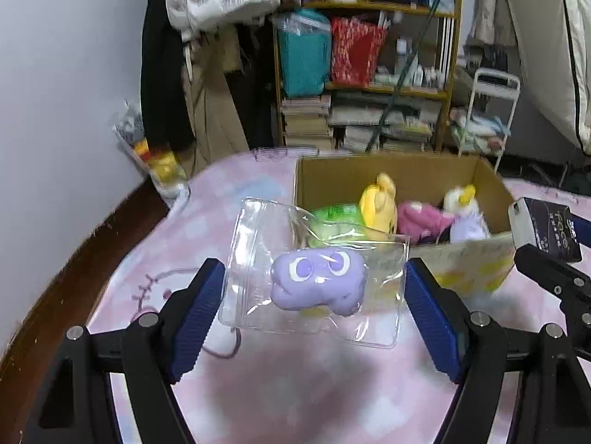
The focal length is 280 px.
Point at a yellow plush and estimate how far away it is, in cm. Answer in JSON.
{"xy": [377, 204], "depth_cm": 29.6}
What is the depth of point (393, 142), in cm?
115.4
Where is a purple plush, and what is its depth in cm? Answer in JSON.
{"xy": [329, 276], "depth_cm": 10.5}
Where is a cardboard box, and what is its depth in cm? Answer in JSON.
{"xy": [466, 268], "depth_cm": 23.4}
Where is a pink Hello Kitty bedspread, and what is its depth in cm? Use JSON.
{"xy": [273, 408], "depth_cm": 19.3}
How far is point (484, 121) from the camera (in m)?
0.923
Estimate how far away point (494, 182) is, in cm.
29.8
